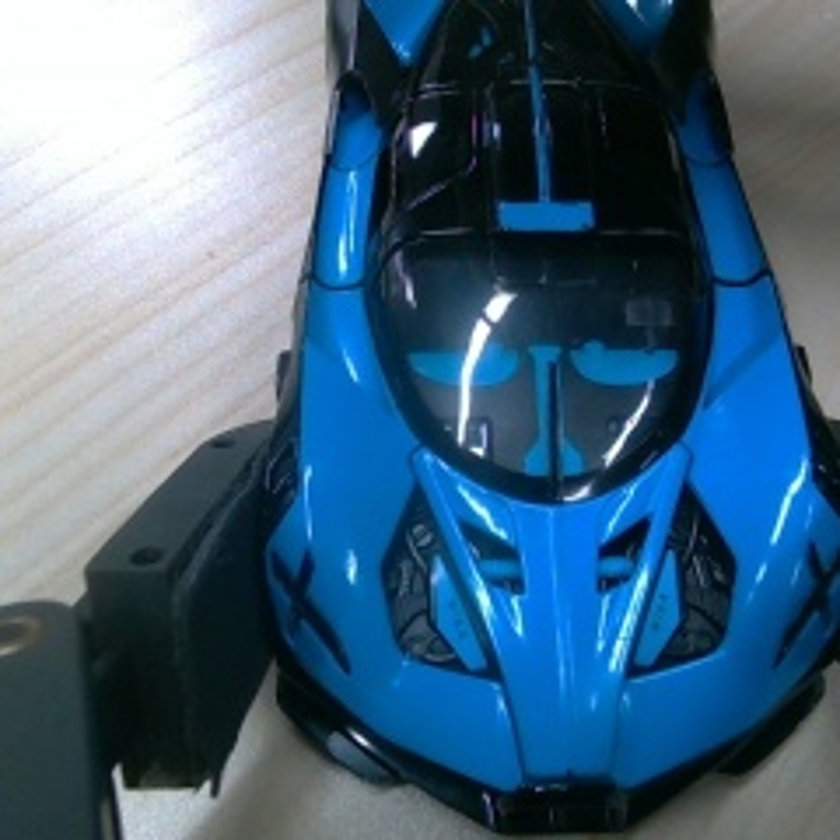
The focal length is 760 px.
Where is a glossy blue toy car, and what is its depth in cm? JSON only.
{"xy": [558, 516], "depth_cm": 7.7}
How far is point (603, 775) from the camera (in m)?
0.069
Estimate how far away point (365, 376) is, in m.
0.084
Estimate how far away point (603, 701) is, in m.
0.071
